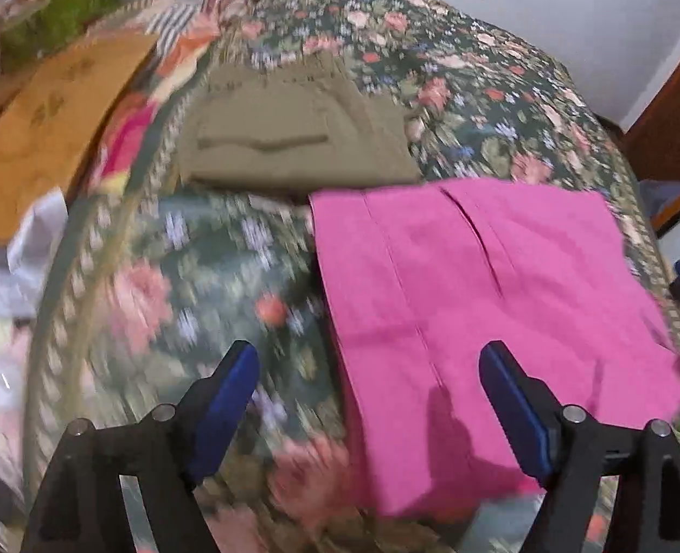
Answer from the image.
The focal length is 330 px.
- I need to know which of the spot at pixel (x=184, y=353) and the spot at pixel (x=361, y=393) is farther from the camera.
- The spot at pixel (x=184, y=353)
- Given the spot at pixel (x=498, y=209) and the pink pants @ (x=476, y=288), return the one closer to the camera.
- The pink pants @ (x=476, y=288)
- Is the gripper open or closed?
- Open
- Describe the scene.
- Two folded pieces of clothing, one bright pink and one olive-brown, lie on a dark green floral cover. A gripper with two black fingers and blue pads reaches in from the bottom, with one finger over the pink cloth. An orange-brown flat surface and some colorful fabric are at the left, and a pale wall is at the top right.
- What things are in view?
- Pink garment, olive-brown garment, floral cover, orange-brown flat surface, white crumpled item, wall, gripper fingers
